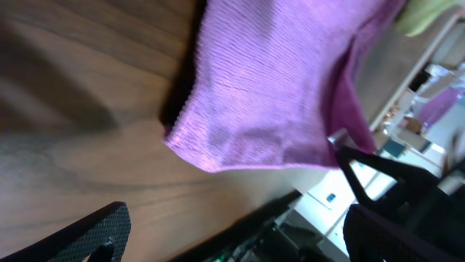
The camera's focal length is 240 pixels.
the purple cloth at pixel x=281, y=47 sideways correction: right 3.2 centimeters
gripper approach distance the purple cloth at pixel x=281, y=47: 9.5 centimeters
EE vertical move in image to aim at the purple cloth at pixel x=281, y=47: up
